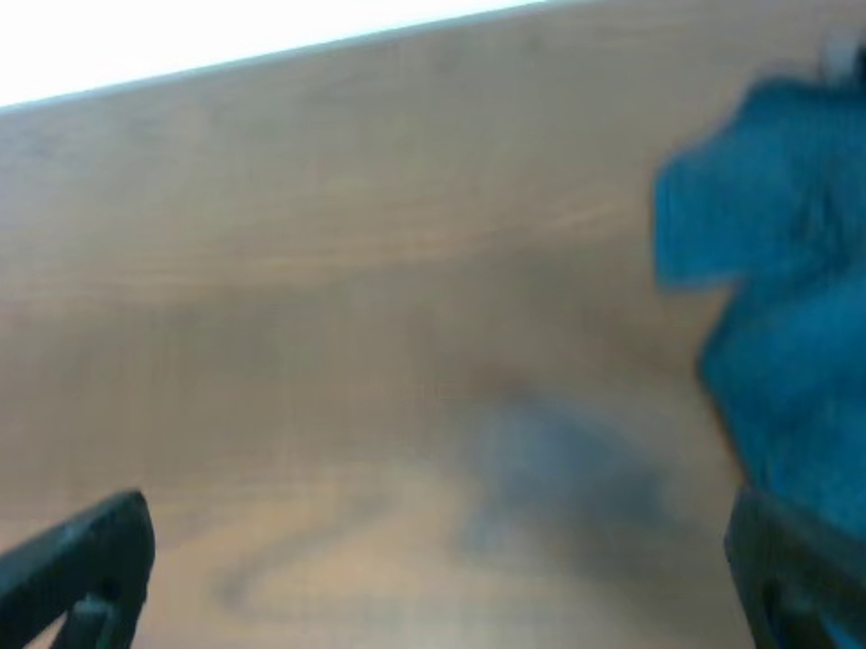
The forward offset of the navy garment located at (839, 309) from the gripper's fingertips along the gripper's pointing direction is two hundred twenty-three millimetres.
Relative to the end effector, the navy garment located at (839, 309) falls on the right.
